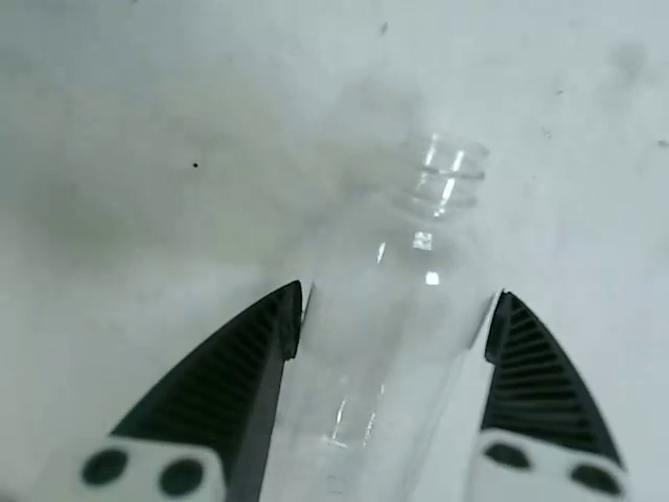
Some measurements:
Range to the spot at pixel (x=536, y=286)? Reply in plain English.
It's roughly 14.2 cm from the lens.

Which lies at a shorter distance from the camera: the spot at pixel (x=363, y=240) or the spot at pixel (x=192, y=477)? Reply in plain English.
The spot at pixel (x=192, y=477) is closest.

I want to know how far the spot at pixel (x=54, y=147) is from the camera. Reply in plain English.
12.3 cm from the camera.

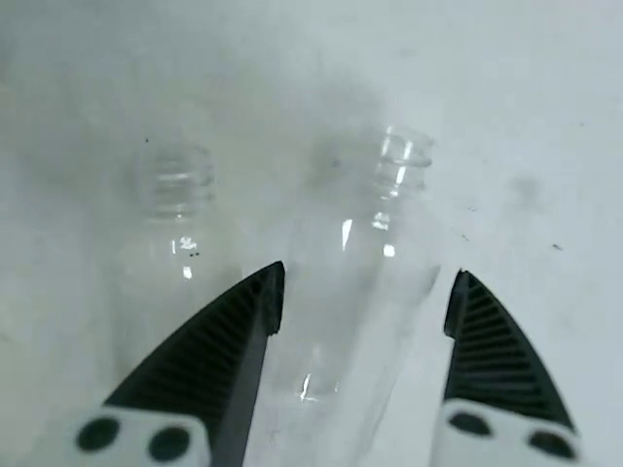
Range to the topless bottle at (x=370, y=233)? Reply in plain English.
It's roughly 14.4 cm from the lens.

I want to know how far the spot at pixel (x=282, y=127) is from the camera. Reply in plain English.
13.3 cm from the camera.

